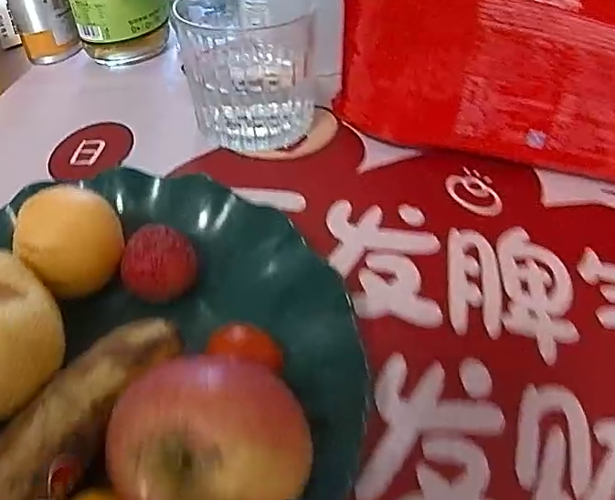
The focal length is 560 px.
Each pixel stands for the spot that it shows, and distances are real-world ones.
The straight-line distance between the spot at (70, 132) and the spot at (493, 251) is 28.2 centimetres.
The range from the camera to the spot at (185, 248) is 25.0 centimetres.
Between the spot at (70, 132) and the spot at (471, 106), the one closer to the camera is the spot at (471, 106).
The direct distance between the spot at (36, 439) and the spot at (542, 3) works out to 30.8 centimetres.
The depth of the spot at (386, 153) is 34.6 centimetres.
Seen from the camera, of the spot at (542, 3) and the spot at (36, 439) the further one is the spot at (542, 3).
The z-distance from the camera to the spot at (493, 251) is 29.6 centimetres.
